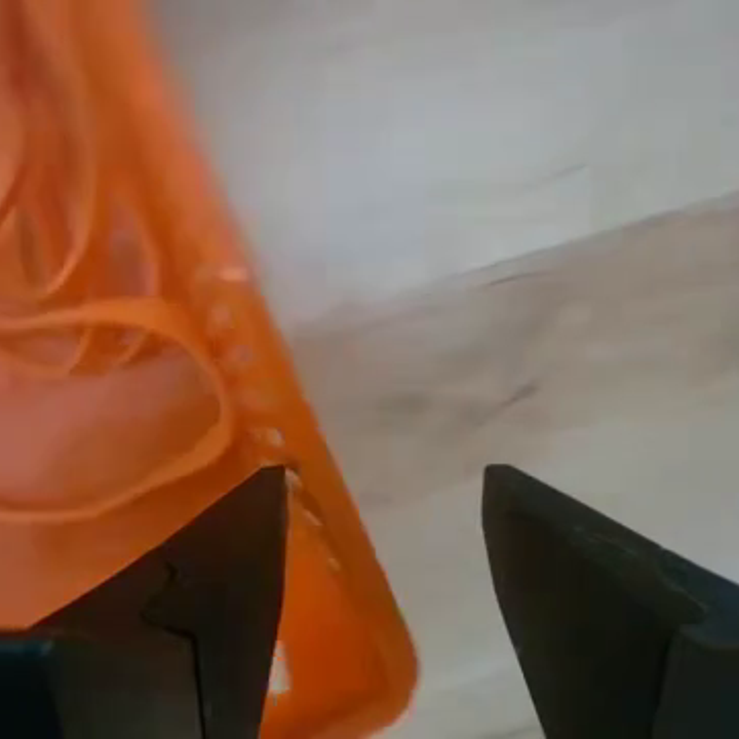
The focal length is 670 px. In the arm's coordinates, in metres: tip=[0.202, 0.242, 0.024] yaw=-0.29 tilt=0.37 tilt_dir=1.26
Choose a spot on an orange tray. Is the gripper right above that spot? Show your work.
Orange tray: pixel (308, 512)
Spot straight below the gripper: (376, 467)
Gap right in the picture ≈ -0.015 m
Gap up in the picture ≈ -0.010 m
Picture right, in the arm's axes = (cos(yaw), sin(yaw)) = (cos(-0.29), sin(-0.29)) = (0.958, -0.286)
Picture up, in the arm's axes = (-sin(yaw), cos(yaw)) = (0.286, 0.958)
Move = gap right * picture right + gap up * picture up = -0.015 * (0.958, -0.286) + (-0.010) * (0.286, 0.958) = (-0.017, -0.005) m
Goal = tip + move = (0.202, 0.242) + (-0.017, -0.005) = (0.185, 0.237) m
Distance to move = sqrt((-0.017)^2 + (-0.005)^2) = 0.018 m
Lined up (within 0.02 m)? 0.018 < 0.02, so yes
